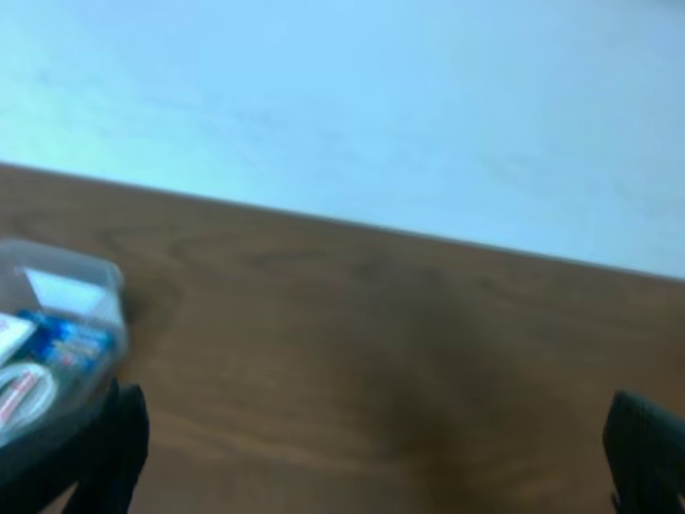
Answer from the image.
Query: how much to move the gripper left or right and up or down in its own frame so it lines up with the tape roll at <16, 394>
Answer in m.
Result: left by 0.296 and down by 0.189
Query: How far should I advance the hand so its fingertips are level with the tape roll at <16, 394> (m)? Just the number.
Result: 0.220
